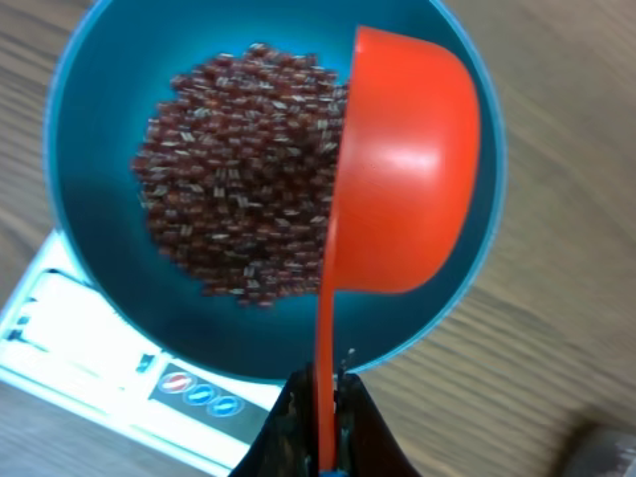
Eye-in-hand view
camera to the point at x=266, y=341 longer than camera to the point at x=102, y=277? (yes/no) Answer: Yes.
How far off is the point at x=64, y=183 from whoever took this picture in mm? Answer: 146
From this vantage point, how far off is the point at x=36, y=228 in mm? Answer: 232
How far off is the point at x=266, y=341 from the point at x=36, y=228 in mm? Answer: 145
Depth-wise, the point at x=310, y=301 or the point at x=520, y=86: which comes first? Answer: point at x=310, y=301
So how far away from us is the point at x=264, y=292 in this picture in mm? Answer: 209
